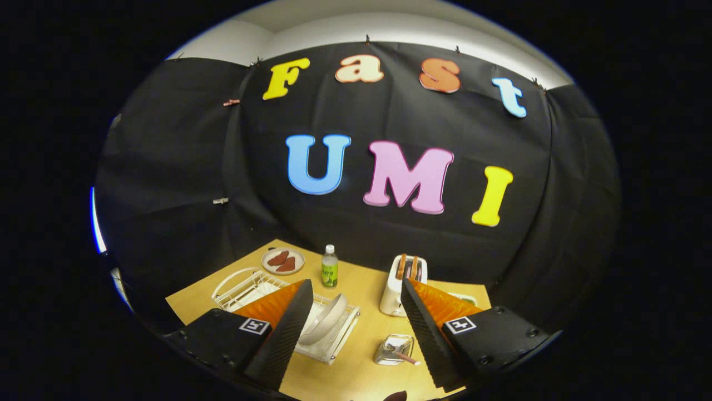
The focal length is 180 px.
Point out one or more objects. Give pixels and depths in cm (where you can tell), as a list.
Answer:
- white wire dish rack (250,287)
- green-labelled bottle (329,267): 57.0 cm
- tan wooden table (356,278): 69.5 cm
- pale round plate (325,320)
- small clear basket (394,350)
- white toaster (401,281)

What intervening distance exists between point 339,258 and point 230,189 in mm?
802

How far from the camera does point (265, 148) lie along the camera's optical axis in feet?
2.708

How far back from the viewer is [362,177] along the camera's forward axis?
2.494ft

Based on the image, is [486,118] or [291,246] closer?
[486,118]

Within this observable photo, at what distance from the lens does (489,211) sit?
0.672 m

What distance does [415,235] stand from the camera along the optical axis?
77.9 cm

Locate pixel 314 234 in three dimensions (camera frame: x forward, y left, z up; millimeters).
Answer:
(901, 241, -158)

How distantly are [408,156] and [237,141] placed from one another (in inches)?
38.52

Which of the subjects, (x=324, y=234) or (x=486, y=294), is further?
(x=324, y=234)

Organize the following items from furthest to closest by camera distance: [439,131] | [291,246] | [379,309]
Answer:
[291,246] > [439,131] > [379,309]

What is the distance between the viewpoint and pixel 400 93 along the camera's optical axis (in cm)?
62.0

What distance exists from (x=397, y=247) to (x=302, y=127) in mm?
783

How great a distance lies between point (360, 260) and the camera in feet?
2.888

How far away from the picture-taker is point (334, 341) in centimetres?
36.0

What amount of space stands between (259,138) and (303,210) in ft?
1.730

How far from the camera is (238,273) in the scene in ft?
1.908

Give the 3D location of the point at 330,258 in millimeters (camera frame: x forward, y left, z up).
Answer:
(576, 101, -193)
